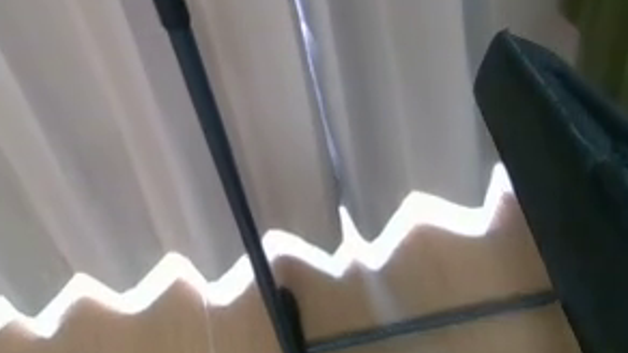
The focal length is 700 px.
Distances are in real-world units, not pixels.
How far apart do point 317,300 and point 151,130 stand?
1.452 ft

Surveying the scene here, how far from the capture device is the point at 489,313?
3.753 feet

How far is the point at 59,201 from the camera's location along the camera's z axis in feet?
3.17

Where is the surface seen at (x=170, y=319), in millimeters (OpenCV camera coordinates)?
(-239, 237, 1179)

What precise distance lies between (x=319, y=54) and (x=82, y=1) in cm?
29.3

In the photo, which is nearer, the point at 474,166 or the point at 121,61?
the point at 121,61

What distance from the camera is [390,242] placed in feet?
3.92

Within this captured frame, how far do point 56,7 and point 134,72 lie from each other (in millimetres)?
128

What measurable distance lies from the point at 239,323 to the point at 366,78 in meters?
0.48

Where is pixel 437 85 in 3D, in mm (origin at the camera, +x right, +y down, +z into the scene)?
(156, -122, 956)

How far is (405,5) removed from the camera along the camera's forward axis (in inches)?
33.18

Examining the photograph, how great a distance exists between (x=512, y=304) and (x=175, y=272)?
0.51m

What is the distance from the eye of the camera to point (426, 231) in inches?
48.61

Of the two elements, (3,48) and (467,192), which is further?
(467,192)

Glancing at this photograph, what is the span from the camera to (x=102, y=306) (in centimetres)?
118.7

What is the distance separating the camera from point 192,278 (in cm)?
114.0

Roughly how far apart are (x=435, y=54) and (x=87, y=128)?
1.477ft

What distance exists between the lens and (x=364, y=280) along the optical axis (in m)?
1.20

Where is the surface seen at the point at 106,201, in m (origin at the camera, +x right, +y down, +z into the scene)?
(-0.297, 0.037, 0.986)

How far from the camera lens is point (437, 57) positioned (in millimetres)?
919
